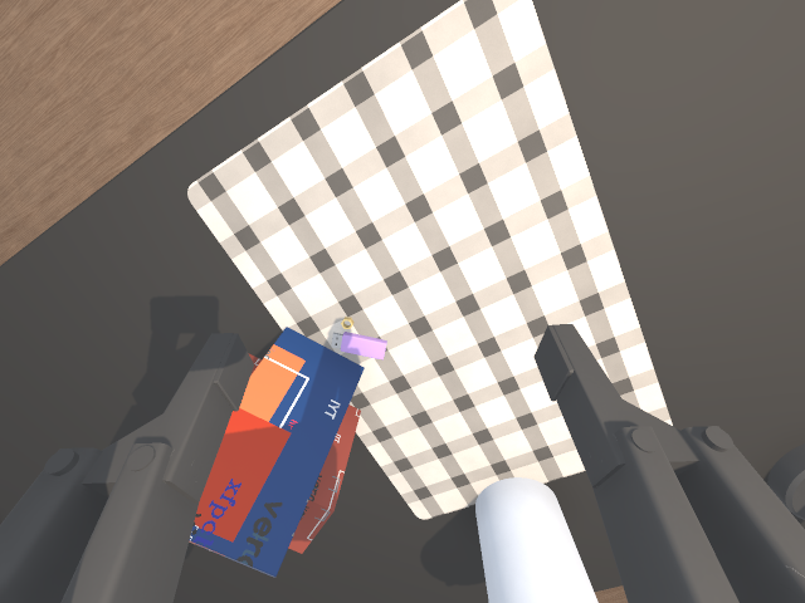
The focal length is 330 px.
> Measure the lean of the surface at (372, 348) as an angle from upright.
around 88°
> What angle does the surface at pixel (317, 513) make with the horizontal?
around 0°
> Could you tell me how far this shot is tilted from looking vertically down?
around 22°
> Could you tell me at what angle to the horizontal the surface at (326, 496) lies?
around 90°
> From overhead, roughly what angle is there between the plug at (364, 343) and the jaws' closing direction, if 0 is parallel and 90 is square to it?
around 12°
